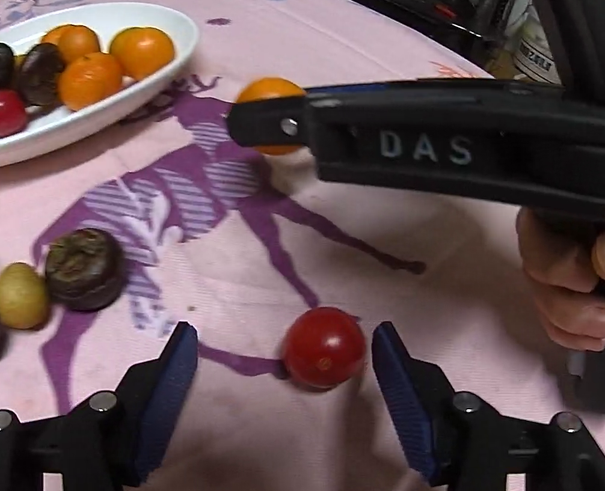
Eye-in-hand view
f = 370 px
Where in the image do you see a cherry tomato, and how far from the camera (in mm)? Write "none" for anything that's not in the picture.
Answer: (325, 347), 118 mm
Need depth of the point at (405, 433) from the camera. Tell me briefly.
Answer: Estimated at 86 mm.
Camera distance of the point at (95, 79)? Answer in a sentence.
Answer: It's 183 mm away.
